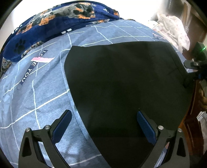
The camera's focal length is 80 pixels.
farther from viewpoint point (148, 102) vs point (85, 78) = Point (85, 78)
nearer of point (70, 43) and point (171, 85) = Point (171, 85)
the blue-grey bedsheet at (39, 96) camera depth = 0.131 m
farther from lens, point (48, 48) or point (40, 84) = Point (48, 48)
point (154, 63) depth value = 0.140 m
